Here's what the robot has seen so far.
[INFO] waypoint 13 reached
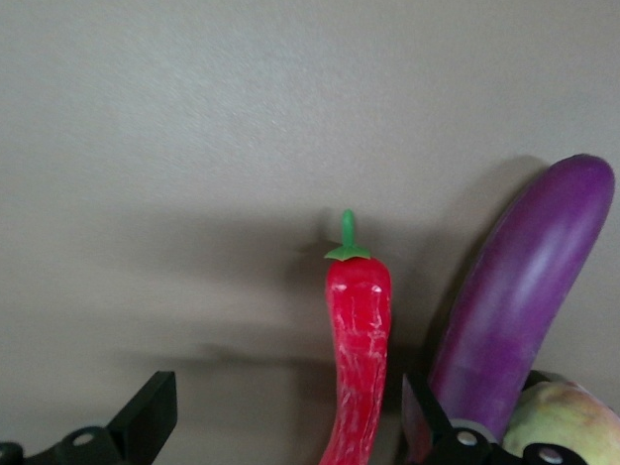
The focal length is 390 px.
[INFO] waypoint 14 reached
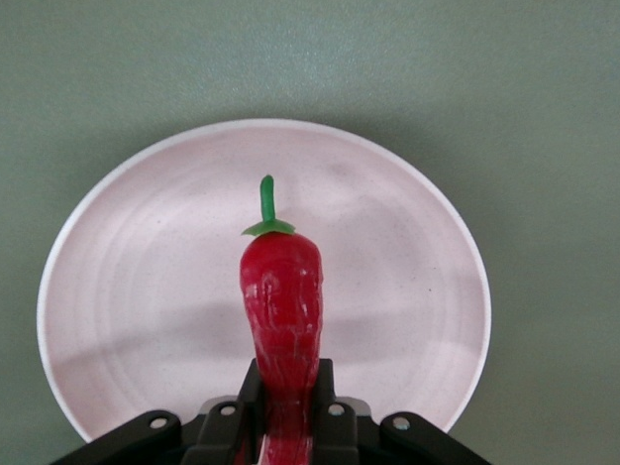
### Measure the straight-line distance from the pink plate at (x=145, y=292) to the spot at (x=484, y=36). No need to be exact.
~185 mm.

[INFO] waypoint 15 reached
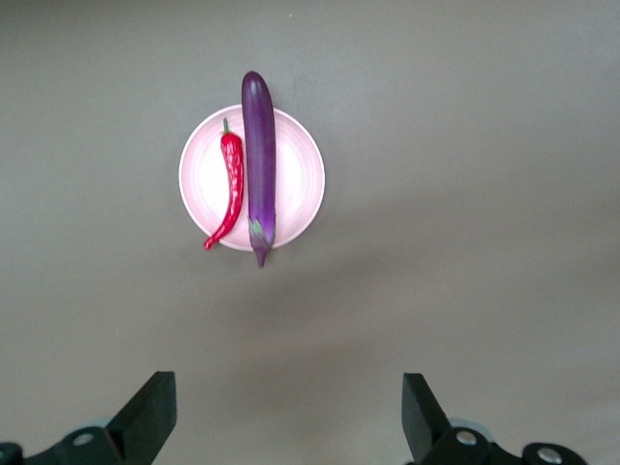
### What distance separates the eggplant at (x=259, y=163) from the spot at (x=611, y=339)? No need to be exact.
~646 mm.

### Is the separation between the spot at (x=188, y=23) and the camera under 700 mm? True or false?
True.

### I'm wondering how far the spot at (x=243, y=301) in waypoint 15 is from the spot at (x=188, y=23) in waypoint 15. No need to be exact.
~392 mm.

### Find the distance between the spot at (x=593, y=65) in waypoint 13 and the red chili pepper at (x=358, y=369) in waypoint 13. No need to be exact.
~180 mm.

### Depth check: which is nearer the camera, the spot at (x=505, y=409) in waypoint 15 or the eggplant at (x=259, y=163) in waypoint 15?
The eggplant at (x=259, y=163) in waypoint 15.

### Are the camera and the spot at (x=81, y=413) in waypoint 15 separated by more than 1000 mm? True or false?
False.

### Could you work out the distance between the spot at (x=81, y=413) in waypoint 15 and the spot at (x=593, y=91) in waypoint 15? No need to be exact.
~917 mm.

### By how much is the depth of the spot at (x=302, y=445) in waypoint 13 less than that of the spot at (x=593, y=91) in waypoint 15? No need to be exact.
354 mm.

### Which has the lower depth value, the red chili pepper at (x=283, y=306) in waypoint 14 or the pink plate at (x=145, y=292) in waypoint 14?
The red chili pepper.

